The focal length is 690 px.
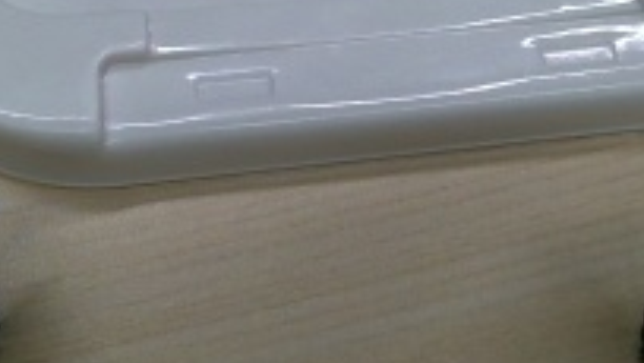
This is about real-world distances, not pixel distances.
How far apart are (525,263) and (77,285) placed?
0.066 meters

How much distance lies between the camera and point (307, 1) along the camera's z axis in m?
0.111

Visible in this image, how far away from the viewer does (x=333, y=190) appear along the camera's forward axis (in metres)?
0.108

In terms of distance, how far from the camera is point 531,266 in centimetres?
10.5

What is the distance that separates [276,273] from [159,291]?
17mm

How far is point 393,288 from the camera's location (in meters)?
0.101

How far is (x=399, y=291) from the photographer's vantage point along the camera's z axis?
0.101m

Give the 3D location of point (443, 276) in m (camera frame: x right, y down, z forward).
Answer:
(0.018, 0.014, 0.103)

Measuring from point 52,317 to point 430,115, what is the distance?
63mm

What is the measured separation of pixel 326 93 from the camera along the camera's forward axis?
0.103m

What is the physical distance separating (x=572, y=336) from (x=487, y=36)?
46 millimetres

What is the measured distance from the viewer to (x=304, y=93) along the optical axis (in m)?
0.103

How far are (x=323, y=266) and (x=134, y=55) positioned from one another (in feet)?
0.140

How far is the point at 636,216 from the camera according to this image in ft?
0.362

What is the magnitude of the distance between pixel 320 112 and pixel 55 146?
39 mm

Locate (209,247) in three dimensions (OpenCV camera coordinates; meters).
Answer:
(-0.017, 0.010, 0.102)

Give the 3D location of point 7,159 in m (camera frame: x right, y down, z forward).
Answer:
(-0.048, -0.003, 0.101)

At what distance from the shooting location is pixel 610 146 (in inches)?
4.55
